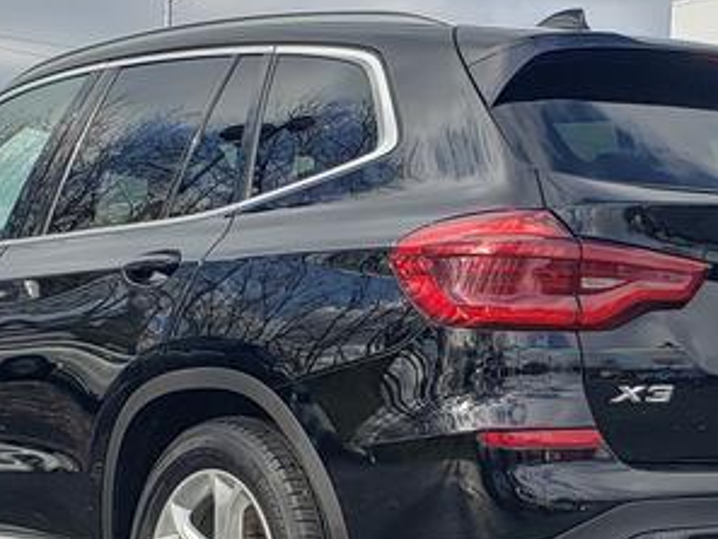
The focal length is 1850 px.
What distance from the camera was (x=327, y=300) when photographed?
4.23 metres

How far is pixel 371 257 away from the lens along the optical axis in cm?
417

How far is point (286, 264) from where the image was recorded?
437 centimetres

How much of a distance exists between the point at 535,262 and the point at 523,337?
0.17 m

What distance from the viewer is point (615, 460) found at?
3.96 meters

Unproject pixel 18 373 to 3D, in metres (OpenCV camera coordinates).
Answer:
(-0.94, 0.29, 5.11)

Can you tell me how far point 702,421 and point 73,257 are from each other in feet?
6.09

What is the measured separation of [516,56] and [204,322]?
0.99 metres

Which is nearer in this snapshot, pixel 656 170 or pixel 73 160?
pixel 656 170

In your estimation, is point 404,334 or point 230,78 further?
point 230,78

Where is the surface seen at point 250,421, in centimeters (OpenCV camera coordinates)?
(-26, 37, 445)

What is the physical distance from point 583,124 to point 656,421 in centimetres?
75

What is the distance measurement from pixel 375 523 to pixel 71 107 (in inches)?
78.7

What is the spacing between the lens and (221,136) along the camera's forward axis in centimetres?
492

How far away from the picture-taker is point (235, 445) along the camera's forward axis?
439 centimetres

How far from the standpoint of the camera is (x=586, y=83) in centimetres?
440

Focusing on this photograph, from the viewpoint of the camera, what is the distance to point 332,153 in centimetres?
456

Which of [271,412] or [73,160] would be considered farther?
[73,160]

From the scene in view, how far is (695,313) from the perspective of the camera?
4081mm

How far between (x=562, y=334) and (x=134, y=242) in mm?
1396

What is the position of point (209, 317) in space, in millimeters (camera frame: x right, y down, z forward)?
(-365, 118, 4504)
